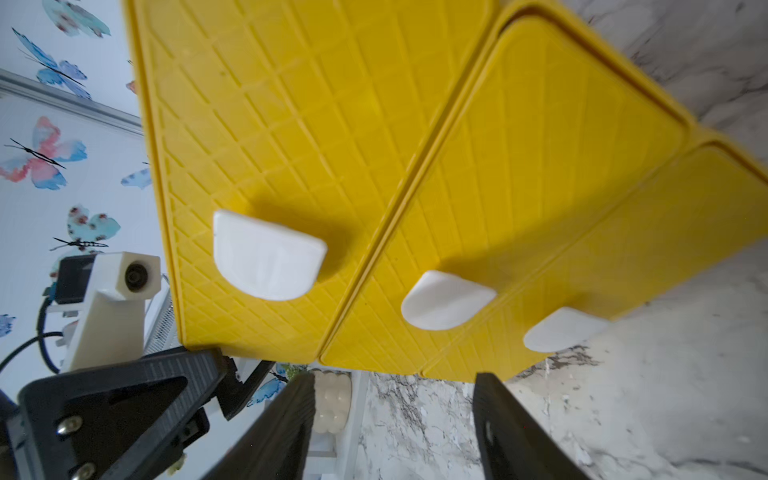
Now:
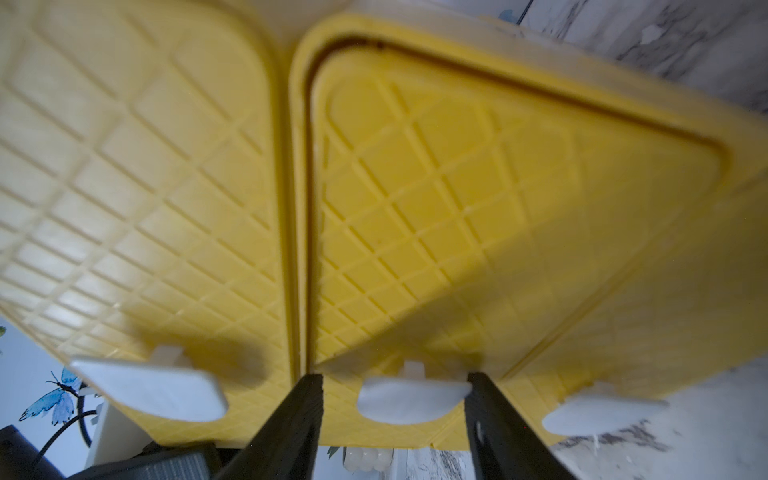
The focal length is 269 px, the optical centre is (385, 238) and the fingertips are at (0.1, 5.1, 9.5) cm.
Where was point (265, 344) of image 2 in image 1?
[361, 231]
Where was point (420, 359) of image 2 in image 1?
[461, 267]
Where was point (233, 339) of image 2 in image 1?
[338, 223]
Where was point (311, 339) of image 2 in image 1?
[389, 239]
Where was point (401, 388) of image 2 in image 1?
[448, 284]
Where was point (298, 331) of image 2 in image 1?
[387, 226]
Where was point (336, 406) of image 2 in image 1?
[376, 305]
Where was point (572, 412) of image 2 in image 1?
[548, 327]
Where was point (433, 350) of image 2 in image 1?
[473, 259]
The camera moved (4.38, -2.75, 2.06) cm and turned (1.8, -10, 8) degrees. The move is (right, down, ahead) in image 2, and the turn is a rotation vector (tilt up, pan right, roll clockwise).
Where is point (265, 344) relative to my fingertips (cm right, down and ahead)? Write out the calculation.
In image 1: (361, 231)
Lens distortion: small
With the camera's turn undone = (361, 231) rotated by (-1.8, 10, -8) degrees = (408, 240)
Parallax in x = 408 - 265 = 143 px
Pixels from centre = 408 - 385 = 23 px
Depth = (focal length × move right - pixels from centre × move ahead) / parallax = (269 × 4.38 - 23 × 2.06) / 143 = (1178.22 - 47.38) / 143 = 1130.84 / 143 = 7.9 cm
Right of the camera ≈ -3.5 cm
Down from the camera ≈ 2.9 cm
From the fingertips = (right, down, depth) - fingertips = (-3.5, 2.9, 7.9) - (0.1, 5.1, 9.5) = (-3.6, -2.2, -1.6) cm
Between the fingers? no
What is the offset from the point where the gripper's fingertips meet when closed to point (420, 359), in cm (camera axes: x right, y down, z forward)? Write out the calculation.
In image 1: (461, 267)
Lens distortion: small
With the camera's turn undone = (461, 267) rotated by (-1.8, 10, -8) degrees = (519, 263)
Parallax in x = 519 - 420 = 99 px
Pixels from centre = 519 - 385 = 134 px
Depth = (focal length × move right - pixels from centre × move ahead) / parallax = (269 × 4.38 - 134 × 2.06) / 99 = (1178.22 - 276.04) / 99 = 902.18 / 99 = 9.1 cm
Right of the camera ≈ 1.2 cm
Down from the camera ≈ 3.8 cm
From the fingertips = (right, down, depth) - fingertips = (1.2, 3.8, 9.1) - (0.1, 5.1, 9.5) = (1.1, -1.3, -0.4) cm
Between the fingers? maybe
